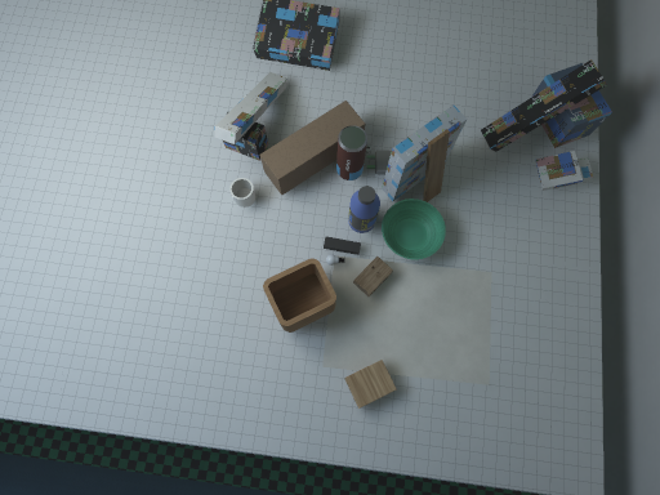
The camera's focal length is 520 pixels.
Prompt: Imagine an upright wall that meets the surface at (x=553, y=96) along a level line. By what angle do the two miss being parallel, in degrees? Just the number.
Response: 52

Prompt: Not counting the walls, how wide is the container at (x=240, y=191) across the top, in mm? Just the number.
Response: 38

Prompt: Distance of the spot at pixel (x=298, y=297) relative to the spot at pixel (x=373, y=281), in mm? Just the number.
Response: 142

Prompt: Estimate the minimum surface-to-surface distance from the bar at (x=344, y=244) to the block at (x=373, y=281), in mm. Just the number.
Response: 29

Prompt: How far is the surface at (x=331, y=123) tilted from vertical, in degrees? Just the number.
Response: 90

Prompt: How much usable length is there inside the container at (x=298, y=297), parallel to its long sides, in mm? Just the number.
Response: 91

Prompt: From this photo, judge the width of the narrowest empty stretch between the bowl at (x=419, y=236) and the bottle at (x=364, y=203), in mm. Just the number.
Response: 12

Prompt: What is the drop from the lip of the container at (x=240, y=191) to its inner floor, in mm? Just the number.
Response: 40

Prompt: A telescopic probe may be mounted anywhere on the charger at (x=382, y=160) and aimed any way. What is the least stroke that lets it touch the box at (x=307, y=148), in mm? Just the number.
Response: 31

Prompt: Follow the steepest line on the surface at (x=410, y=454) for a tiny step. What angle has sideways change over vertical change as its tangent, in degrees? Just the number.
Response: 90

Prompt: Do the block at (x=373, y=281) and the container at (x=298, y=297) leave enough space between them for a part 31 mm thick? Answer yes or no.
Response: yes

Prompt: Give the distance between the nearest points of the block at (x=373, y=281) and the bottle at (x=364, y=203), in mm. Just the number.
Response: 57

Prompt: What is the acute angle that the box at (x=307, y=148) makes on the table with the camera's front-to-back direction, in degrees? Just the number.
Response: 53

